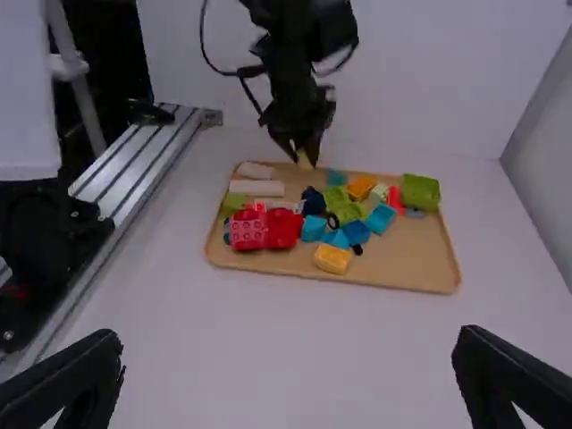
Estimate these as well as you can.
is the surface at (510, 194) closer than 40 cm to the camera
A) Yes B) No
B) No
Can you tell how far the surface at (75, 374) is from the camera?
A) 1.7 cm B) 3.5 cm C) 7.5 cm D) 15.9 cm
C) 7.5 cm
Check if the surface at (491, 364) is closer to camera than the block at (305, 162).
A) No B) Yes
B) Yes
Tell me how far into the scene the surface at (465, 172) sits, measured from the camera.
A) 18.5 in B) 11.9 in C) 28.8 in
C) 28.8 in
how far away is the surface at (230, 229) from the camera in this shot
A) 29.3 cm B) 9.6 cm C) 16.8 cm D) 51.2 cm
D) 51.2 cm
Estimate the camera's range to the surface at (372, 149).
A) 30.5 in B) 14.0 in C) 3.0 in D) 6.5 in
A) 30.5 in
